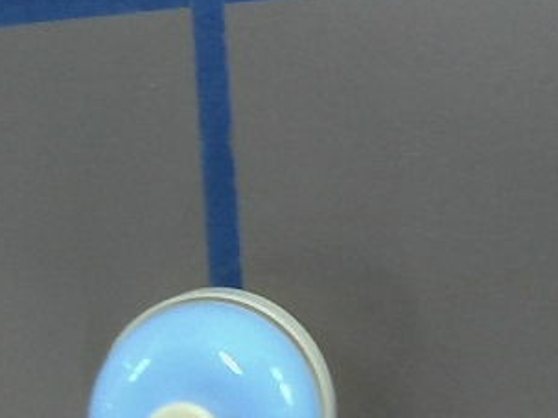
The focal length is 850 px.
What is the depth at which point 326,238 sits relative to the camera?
24.4 centimetres

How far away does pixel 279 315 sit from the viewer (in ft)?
0.77

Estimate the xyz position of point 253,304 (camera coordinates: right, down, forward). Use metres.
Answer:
(-0.007, 0.025, 0.231)

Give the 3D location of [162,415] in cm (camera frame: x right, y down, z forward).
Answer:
(-2.7, 4.8, 20.4)

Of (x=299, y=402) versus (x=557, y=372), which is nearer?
(x=299, y=402)

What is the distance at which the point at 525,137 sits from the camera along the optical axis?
0.778ft

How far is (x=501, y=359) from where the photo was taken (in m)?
0.24

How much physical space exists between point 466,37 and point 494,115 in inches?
0.93

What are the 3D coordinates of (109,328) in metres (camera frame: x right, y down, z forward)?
(-0.049, 0.034, 0.252)

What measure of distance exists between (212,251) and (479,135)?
3.28 inches

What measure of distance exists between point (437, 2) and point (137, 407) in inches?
5.40

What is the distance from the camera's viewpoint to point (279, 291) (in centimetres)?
24.5

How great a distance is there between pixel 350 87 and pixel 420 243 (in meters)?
0.05

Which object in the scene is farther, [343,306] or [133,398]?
[343,306]

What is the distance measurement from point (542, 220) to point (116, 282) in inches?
4.82

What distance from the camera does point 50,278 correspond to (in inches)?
10.01

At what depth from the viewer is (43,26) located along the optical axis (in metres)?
0.26

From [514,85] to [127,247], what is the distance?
12.1 cm

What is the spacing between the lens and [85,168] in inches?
10.00

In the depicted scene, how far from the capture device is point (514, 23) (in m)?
0.24

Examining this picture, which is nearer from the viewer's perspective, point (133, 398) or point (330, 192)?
point (133, 398)
